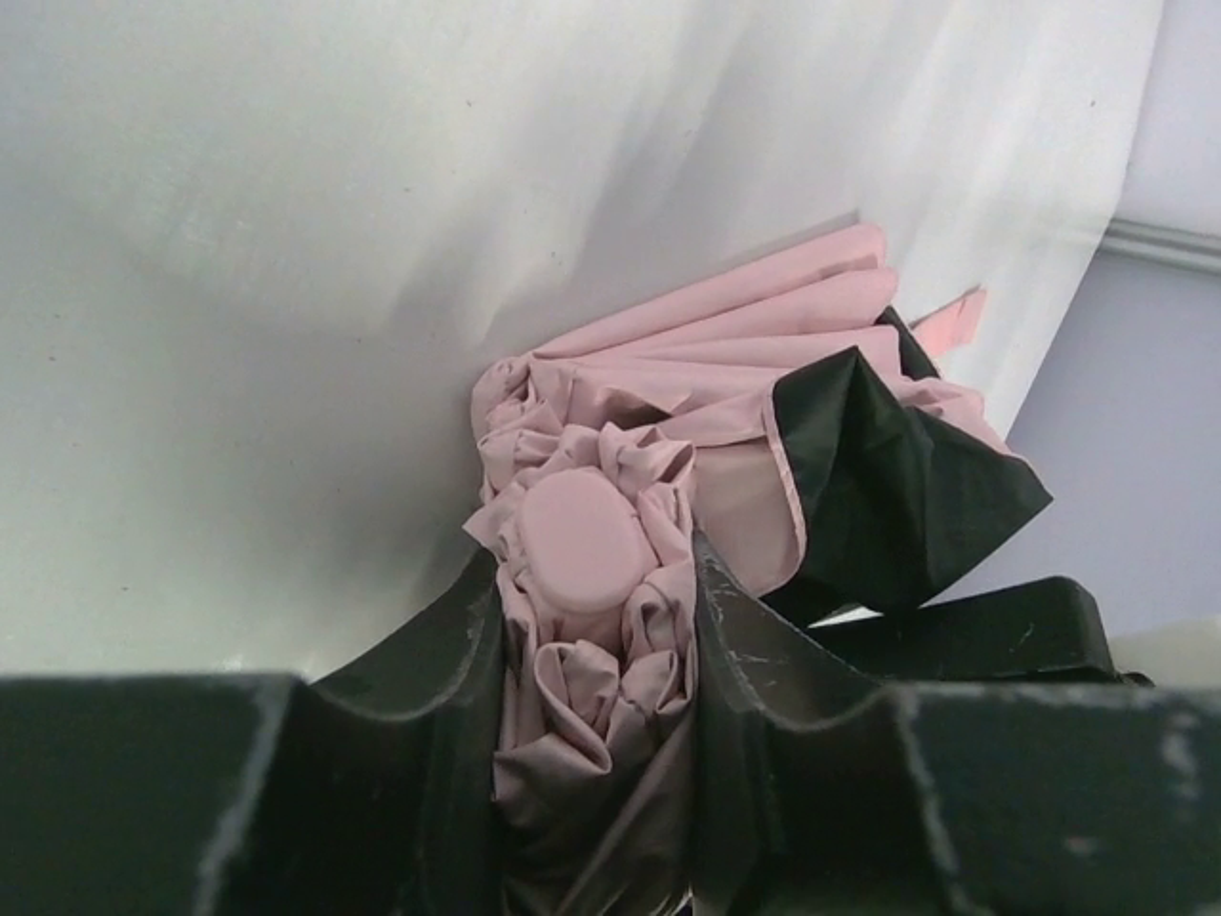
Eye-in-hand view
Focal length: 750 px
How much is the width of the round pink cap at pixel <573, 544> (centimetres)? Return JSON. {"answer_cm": 1.9}
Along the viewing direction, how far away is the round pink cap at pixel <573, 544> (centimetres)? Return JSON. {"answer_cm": 11.6}
